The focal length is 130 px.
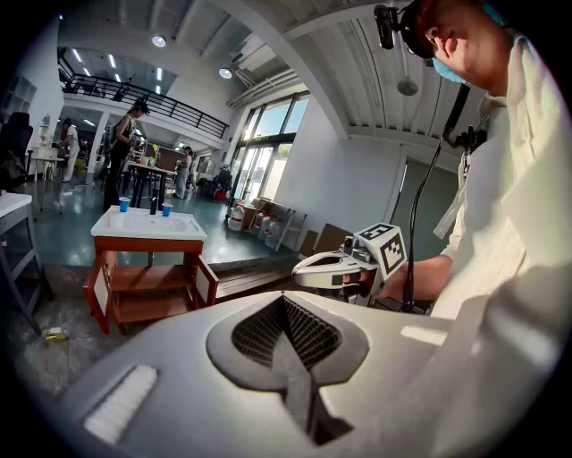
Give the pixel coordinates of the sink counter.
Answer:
(147, 225)

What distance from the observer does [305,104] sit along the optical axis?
3.180m

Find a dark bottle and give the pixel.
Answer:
[153, 207]

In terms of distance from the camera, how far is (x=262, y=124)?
4285 millimetres

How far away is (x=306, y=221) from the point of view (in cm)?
257.9

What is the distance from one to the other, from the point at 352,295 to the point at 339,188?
2.390 m

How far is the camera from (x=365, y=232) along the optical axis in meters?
0.228

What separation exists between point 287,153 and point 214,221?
8.654ft

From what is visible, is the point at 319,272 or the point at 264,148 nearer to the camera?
the point at 319,272

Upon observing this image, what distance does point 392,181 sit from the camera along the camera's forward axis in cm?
172.9

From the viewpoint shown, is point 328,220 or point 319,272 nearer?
point 319,272

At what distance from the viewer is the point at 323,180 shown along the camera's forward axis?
2444 millimetres

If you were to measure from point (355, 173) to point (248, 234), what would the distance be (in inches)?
89.28

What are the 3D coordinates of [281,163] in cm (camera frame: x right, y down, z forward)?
(-1.8, -181.6, 361.2)

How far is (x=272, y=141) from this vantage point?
3836 millimetres

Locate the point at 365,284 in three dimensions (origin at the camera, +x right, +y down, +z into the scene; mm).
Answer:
(141, 98, 197)

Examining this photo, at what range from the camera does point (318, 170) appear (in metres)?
2.513

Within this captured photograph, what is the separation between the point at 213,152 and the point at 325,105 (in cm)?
617.3

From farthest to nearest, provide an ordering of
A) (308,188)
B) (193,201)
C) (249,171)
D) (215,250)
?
(249,171), (193,201), (308,188), (215,250)
